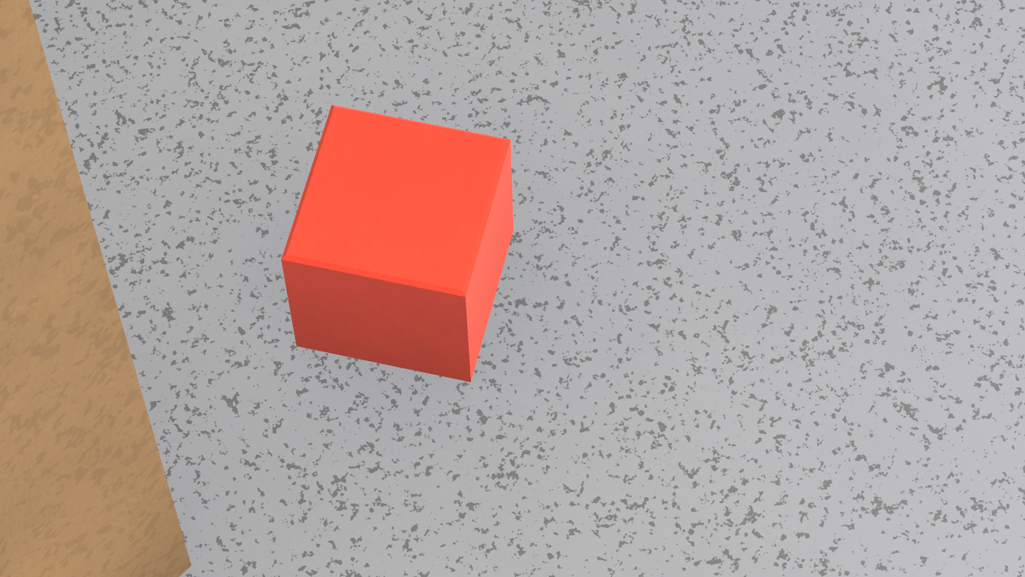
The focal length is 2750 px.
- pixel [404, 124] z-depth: 0.488 metres
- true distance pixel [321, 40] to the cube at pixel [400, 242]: 0.076 metres
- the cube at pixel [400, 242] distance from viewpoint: 0.476 metres
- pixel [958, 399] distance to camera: 0.496 metres
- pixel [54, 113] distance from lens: 0.356 metres
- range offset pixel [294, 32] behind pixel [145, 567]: 0.071 metres
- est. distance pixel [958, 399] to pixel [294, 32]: 0.148 metres
